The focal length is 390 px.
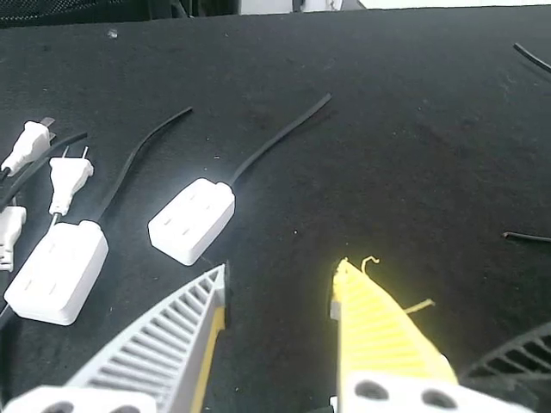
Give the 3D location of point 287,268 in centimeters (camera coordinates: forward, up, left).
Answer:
(22.9, -3.8, -1.2)

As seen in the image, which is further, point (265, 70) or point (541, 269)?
point (265, 70)

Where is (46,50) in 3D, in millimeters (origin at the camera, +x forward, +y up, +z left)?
(343, 133, 192)

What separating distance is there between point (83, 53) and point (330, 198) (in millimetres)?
253

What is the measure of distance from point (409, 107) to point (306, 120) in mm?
92

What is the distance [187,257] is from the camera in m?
0.213

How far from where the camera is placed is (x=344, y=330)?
0.089m

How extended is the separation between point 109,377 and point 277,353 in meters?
0.130

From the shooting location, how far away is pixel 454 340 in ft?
0.691

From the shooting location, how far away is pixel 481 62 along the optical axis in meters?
0.386

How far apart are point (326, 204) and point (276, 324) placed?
0.296 feet

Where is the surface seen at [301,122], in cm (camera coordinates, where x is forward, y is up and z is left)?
(30.9, 6.3, -2.8)

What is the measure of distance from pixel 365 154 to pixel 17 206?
23.4 cm

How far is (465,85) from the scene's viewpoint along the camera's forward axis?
36.0cm

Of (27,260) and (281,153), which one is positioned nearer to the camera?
(27,260)

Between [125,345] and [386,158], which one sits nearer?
[125,345]

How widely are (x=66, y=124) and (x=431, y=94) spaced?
30.0 cm

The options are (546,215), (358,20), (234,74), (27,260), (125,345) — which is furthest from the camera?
(358,20)

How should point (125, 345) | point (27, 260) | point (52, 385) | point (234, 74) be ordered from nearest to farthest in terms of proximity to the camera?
point (125, 345) < point (52, 385) < point (27, 260) < point (234, 74)

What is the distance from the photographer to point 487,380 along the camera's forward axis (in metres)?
0.095

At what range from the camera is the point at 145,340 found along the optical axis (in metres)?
0.092

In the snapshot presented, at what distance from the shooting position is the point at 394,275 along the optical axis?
0.232 m

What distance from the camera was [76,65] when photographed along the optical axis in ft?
1.093
